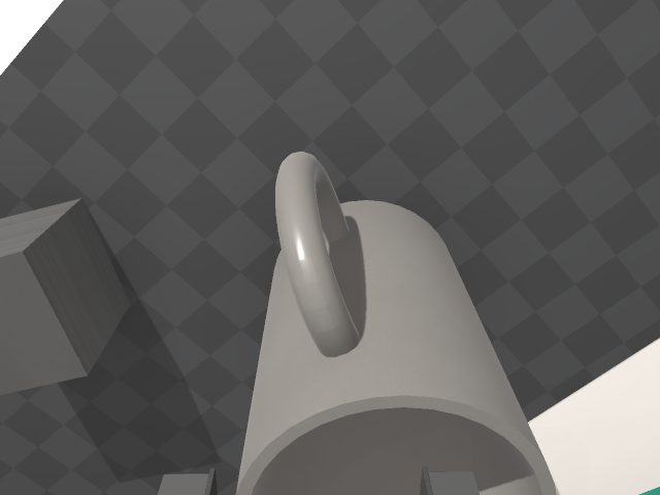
Depth-wise, which is further back, the mug at (375,362) or pixel (274,335)? Tell me briefly. Pixel (274,335), I'd say.
Depth of the cube at (54,296) from the viewer in cm? Tell me briefly. Roughly 18.3 cm from the viewpoint.
Q: distance between the mug at (375,362) and the cube at (54,296) in cm? Tell me briefly. Somewhere around 11.3 cm.
Estimate the real-world distance between pixel (400,375) and pixel (274,335). Use cm. Tell me briefly. The distance is about 5.1 cm.
Is pixel (540,78) at a shallower depth than pixel (642,304)? Yes
Give me the depth of pixel (400,375). Use cm. Tell me briefly. 12.0 cm, roughly.
Report the depth value at pixel (508,134). Use cm. Tell me briefly. Roughly 20.7 cm from the viewpoint.
What is the distance between the camera and pixel (142,359) in cm? Tell me briefly. I'd estimate 24.5 cm.
